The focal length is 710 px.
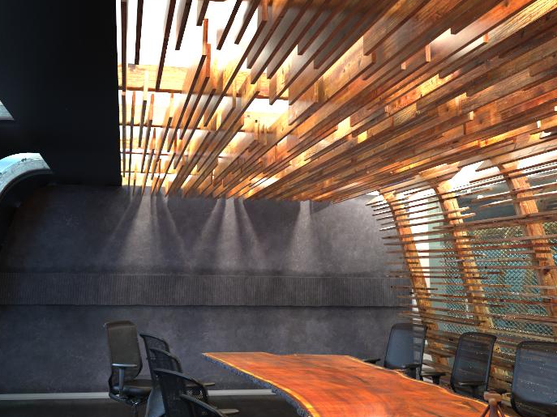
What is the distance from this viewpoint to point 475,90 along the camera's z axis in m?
4.35

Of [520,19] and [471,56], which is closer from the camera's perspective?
[520,19]

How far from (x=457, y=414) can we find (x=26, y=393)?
724cm

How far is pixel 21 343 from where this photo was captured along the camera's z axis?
1076 cm

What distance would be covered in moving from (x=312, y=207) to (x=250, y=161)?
172 inches

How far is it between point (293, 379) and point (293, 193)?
3.77 metres

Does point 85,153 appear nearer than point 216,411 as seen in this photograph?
No

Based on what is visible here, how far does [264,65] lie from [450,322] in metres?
6.06

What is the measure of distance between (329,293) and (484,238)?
9.01 feet

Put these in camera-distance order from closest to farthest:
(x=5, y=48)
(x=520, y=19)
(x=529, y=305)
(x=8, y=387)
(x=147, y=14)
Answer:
(x=520, y=19) → (x=5, y=48) → (x=147, y=14) → (x=529, y=305) → (x=8, y=387)

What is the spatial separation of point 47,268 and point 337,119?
696 centimetres

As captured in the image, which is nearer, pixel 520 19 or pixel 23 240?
pixel 520 19

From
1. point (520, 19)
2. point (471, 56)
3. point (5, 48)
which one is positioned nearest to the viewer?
point (520, 19)

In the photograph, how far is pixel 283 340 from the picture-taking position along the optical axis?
455 inches

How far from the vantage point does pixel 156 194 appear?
1090cm

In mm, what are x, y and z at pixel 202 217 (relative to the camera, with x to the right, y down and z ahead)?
(-1205, 127, 11428)

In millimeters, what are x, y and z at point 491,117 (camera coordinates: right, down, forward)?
(1633, -691, 5404)

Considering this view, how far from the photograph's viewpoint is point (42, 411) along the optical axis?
32.3 feet

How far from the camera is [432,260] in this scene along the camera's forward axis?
11.9 meters

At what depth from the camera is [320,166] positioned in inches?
302

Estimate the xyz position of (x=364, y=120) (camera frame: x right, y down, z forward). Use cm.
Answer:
(65, -67, 538)

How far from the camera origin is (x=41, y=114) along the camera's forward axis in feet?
19.0

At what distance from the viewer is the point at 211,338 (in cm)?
1132
